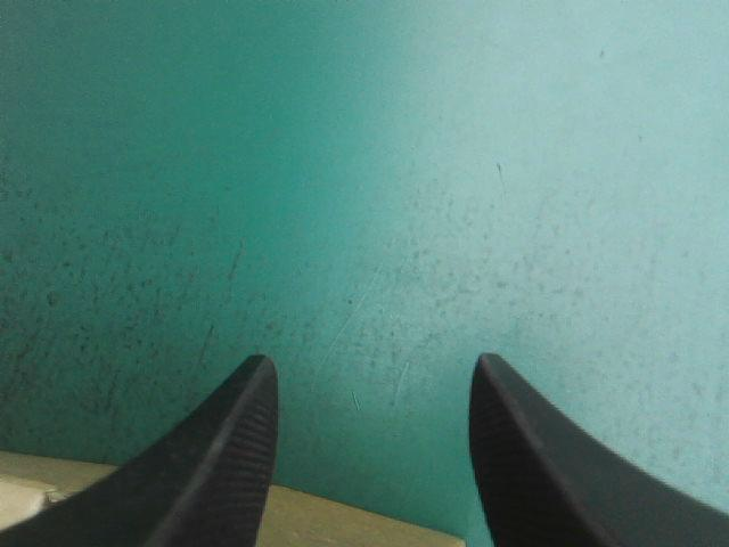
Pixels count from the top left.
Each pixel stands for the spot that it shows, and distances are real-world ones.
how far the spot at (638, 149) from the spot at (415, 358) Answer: approx 171 millimetres
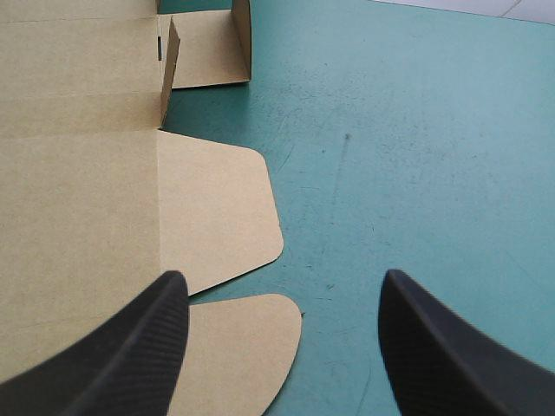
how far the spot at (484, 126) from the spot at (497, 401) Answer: approx 482 millimetres
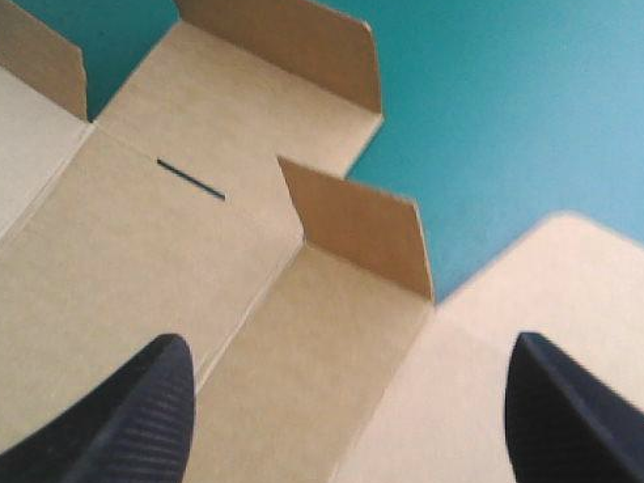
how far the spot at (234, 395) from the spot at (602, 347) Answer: approx 214 millimetres
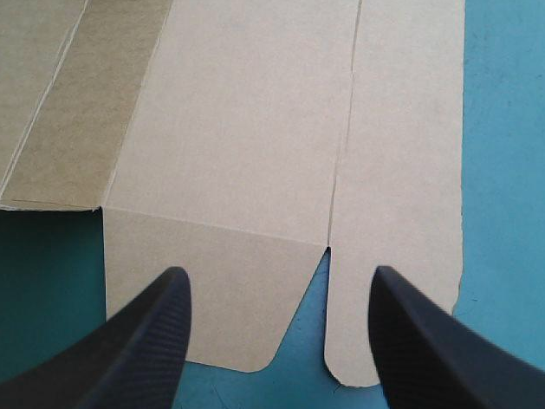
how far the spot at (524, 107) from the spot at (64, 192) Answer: approx 404 millimetres
